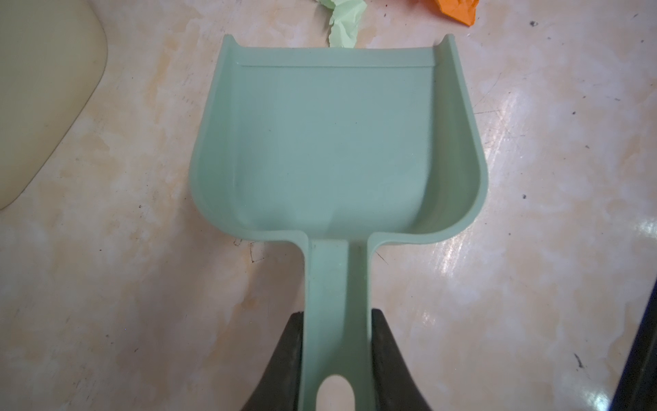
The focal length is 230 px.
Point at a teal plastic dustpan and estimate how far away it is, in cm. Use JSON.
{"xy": [338, 161], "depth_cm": 13.7}
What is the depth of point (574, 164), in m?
0.14
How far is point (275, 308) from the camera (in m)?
0.15
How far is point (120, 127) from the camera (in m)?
0.17
